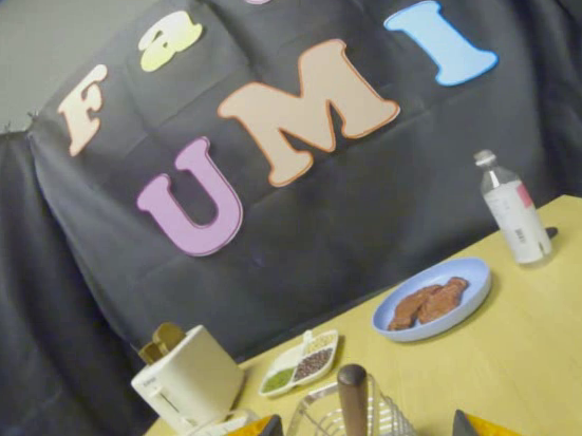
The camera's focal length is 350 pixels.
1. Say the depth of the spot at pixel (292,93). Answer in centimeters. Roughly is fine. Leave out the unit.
80
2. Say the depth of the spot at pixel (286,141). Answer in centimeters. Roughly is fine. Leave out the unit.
82
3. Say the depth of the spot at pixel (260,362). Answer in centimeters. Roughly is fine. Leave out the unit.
70
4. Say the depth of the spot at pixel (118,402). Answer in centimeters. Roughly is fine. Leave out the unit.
79
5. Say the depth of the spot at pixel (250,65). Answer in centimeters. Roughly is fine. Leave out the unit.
83
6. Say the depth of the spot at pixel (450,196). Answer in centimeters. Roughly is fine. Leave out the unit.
70
